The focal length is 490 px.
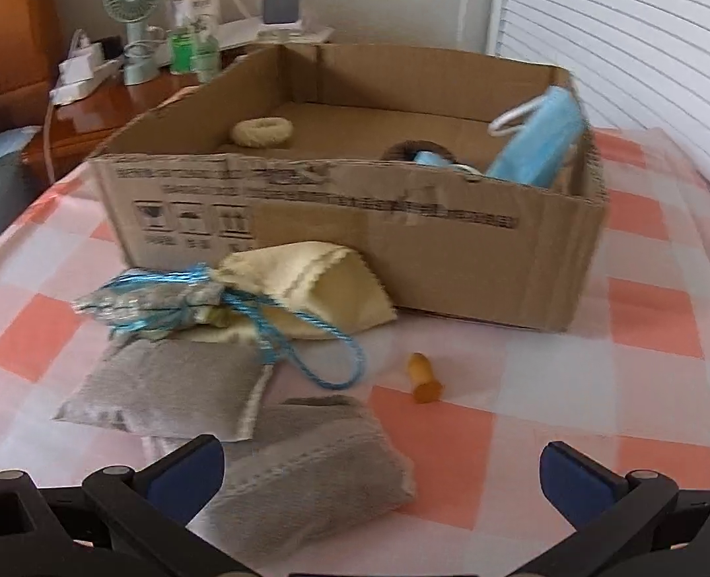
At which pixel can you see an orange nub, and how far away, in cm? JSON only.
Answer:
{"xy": [425, 381], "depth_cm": 20.4}

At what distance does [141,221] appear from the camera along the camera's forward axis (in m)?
0.245

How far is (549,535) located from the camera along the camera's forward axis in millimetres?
157

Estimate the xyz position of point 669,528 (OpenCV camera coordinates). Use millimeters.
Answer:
(58, 43, 69)

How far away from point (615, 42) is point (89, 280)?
0.642m

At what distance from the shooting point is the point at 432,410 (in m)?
0.204

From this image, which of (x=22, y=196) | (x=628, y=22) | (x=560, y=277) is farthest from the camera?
(x=22, y=196)

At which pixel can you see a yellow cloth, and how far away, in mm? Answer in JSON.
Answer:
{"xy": [302, 286], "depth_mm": 212}

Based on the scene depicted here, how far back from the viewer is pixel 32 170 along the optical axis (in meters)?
0.595

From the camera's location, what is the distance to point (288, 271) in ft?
0.707

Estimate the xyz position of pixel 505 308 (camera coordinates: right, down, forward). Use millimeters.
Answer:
(70, 9, 221)

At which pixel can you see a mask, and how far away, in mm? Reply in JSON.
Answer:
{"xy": [539, 137], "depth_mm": 210}

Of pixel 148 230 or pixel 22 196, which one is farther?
pixel 22 196

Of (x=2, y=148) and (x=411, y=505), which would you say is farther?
(x=2, y=148)

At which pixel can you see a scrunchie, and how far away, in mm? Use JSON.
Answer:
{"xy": [262, 133], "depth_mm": 340}

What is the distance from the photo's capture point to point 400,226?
0.680ft

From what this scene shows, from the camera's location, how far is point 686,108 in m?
0.416

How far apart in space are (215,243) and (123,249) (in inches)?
2.64

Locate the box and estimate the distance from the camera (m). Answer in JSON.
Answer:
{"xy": [401, 246], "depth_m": 0.213}

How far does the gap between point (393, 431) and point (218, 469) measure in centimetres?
9.0

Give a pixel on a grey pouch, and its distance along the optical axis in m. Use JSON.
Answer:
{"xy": [308, 494], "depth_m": 0.158}

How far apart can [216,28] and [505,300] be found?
65.2 centimetres

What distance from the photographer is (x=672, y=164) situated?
390mm
